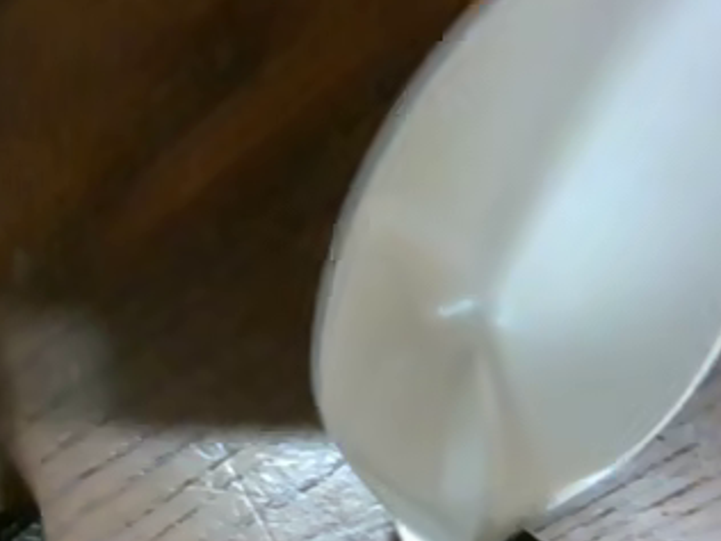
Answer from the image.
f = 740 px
depth from camera for the white spoon @ x=560, y=238
Use metres.
=> About 0.077 m from the camera.
depth from camera for point x=701, y=261
Use metres.
=> About 0.080 m from the camera.
depth from camera for point x=318, y=478
Use metres.
=> About 0.089 m from the camera.
depth from camera for point x=514, y=192
Use metres.
=> About 0.074 m from the camera.
depth from camera for point x=459, y=138
Use metres.
=> About 0.071 m from the camera.
depth from camera for point x=277, y=343
Use metres.
=> About 0.080 m from the camera.
How much distance separates the camera from point x=343, y=35? Use metres.
=> About 0.067 m from the camera.
The white spoon @ x=560, y=238 is how far from point x=514, y=192? Use metres.
=> That's roughly 0.007 m.
